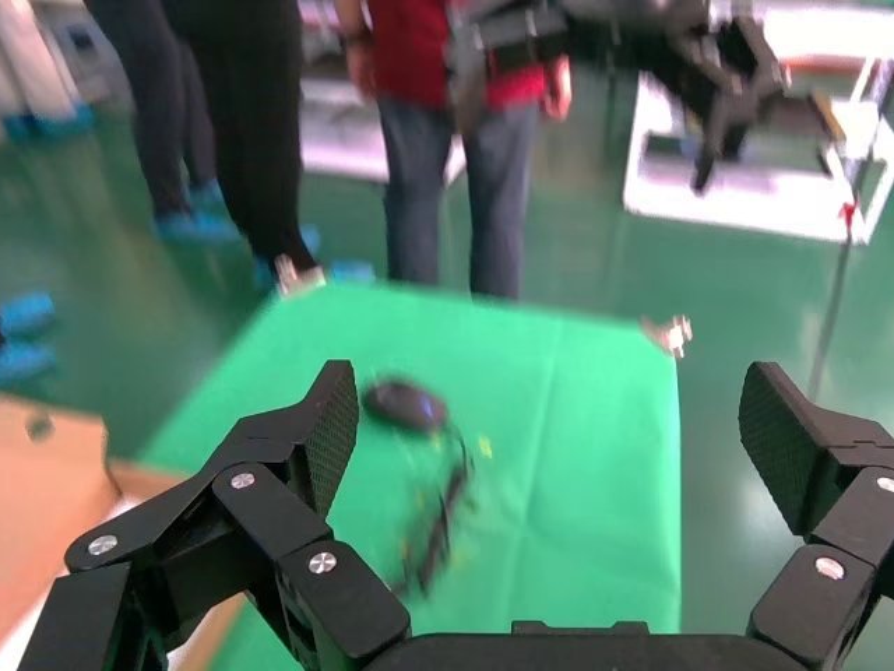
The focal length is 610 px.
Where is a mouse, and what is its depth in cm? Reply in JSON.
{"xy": [397, 399], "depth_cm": 68.2}
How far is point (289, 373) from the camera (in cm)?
73.3
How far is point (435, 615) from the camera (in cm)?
52.5
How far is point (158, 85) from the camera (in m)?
2.024
